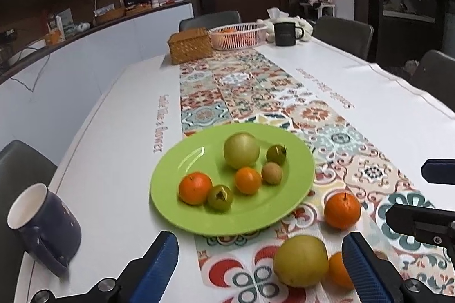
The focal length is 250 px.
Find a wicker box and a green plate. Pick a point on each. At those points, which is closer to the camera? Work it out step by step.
Wicker box: at (191, 44), depth ≈ 82.5 cm
Green plate: at (200, 151), depth ≈ 38.2 cm
Depths: 38.2 < 82.5
Closer: green plate
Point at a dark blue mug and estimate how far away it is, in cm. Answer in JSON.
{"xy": [50, 230], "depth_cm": 21.3}
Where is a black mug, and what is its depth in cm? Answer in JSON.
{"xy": [284, 30], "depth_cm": 86.6}
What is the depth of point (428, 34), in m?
1.876
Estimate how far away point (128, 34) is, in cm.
154.8
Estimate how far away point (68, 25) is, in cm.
144.7
